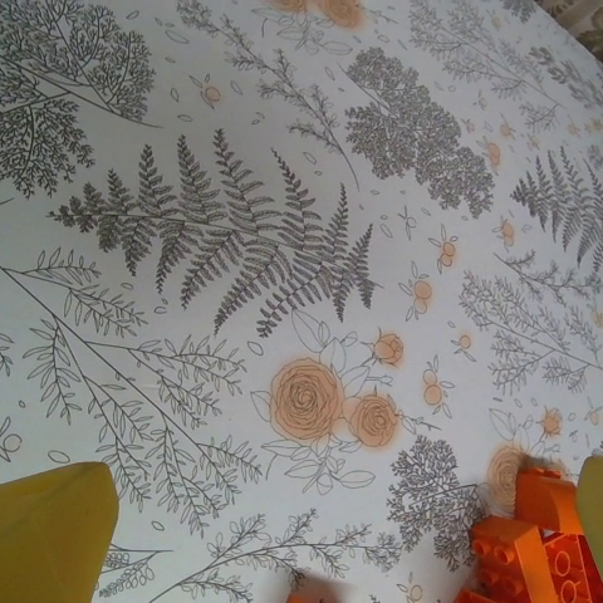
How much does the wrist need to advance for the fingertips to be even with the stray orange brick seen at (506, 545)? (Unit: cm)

10.3 centimetres

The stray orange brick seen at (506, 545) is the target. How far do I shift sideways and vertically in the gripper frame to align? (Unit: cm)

8.6 centimetres to the right; 15.3 centimetres down

